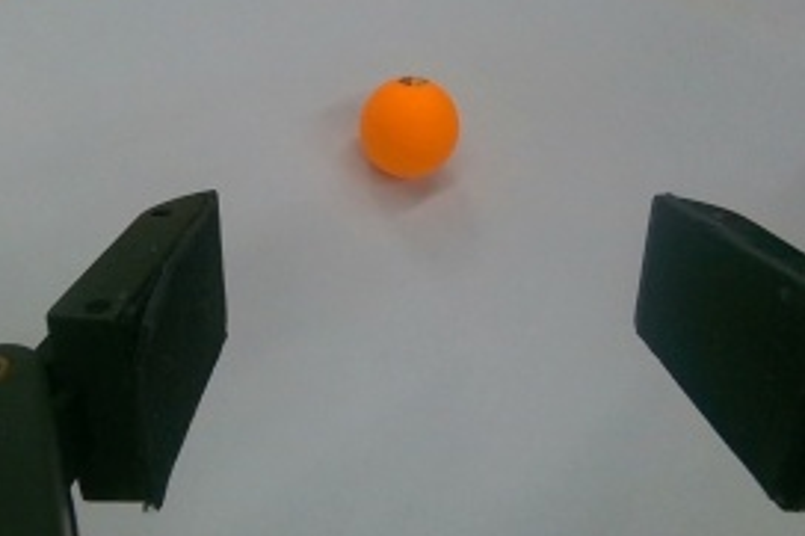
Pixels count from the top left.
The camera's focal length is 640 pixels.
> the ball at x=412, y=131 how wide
About 4.0 cm.
